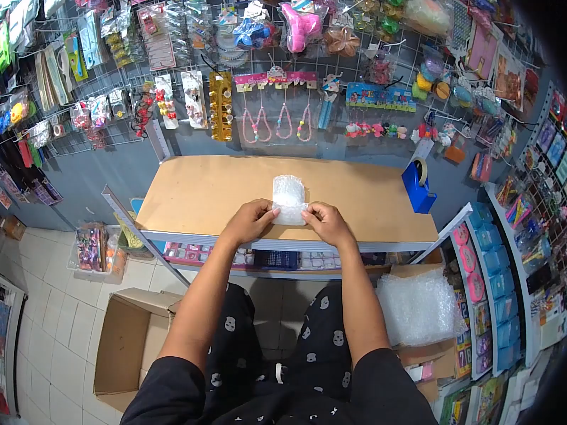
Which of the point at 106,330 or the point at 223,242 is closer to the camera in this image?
the point at 223,242

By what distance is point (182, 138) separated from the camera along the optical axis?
648 millimetres

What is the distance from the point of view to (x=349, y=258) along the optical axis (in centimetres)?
45.0

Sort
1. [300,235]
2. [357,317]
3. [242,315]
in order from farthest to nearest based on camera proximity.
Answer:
[242,315], [300,235], [357,317]

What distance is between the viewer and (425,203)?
1.817 ft

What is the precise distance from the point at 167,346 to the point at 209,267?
0.590 ft

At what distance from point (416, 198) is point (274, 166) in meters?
0.46

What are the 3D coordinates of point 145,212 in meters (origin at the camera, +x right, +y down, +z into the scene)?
(-0.384, -0.002, 0.524)

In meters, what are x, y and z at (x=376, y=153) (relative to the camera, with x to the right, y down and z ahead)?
(0.331, -0.205, 0.698)

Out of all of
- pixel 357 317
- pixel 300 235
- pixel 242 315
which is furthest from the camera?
pixel 242 315

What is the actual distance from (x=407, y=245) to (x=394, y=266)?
0.15 m

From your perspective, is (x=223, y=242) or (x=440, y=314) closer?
(x=223, y=242)

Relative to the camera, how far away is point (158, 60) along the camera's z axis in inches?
15.97

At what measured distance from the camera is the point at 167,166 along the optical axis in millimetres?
637

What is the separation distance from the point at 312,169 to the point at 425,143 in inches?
16.06

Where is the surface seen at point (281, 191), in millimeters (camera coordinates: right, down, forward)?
(-5, -56, 571)

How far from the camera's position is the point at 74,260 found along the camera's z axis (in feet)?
3.13

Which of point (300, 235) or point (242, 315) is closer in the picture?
point (300, 235)

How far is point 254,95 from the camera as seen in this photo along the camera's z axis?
523mm

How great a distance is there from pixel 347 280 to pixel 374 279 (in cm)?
28.3

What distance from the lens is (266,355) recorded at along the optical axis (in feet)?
3.02

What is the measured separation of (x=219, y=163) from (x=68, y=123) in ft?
2.15

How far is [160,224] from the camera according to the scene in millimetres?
501
